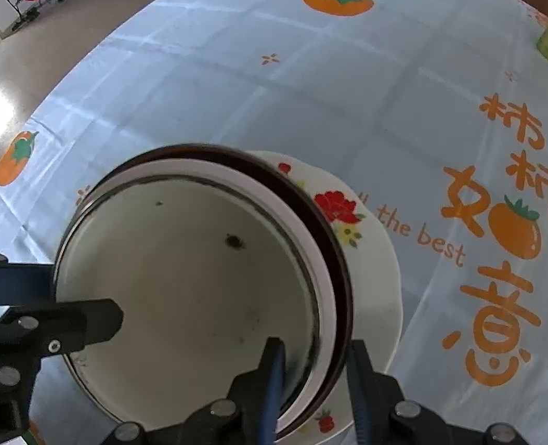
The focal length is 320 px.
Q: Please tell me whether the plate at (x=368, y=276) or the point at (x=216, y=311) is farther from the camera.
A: the plate at (x=368, y=276)
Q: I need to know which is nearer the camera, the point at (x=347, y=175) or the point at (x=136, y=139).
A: the point at (x=347, y=175)
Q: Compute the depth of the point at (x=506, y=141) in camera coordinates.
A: 23.4 cm
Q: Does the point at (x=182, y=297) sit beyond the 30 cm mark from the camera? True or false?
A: false
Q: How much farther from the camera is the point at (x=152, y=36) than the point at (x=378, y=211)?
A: 12.9 cm
